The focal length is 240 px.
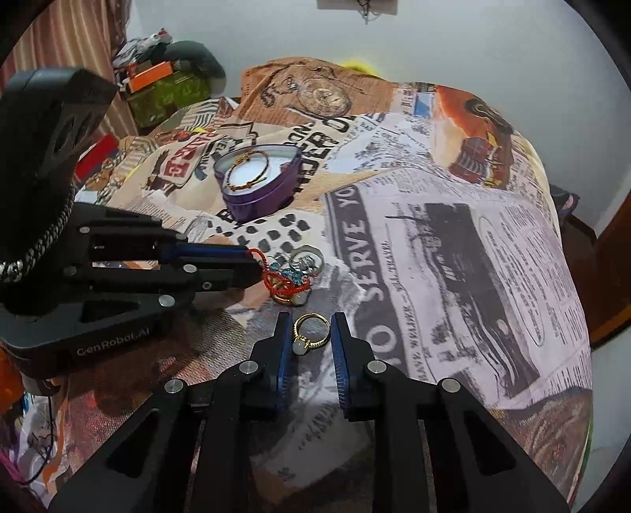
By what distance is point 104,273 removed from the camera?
7.6 centimetres

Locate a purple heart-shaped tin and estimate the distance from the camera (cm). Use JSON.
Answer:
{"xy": [260, 201], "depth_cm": 21.8}

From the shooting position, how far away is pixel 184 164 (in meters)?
0.298

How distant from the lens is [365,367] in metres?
0.077

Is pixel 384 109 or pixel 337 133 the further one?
pixel 384 109

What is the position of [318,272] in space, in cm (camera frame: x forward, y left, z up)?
(14.8, -0.6, -0.7)

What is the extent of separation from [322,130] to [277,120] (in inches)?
7.67

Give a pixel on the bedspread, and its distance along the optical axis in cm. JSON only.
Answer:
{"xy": [453, 257], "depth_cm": 16.4}

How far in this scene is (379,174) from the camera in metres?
0.218

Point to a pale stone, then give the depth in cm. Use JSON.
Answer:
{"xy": [300, 346], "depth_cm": 11.3}

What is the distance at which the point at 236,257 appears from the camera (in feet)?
0.466

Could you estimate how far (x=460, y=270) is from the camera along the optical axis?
15.7cm

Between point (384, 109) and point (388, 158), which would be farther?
point (384, 109)

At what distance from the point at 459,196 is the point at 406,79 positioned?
1.207m

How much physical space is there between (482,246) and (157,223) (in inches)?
9.94

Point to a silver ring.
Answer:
(305,260)

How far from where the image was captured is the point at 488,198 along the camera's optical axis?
0.675 feet

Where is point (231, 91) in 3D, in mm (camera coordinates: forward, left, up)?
(1334, 525, 1170)

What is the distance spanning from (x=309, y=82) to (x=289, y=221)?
490 millimetres

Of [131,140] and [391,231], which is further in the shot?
[131,140]

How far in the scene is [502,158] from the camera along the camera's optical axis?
0.328m
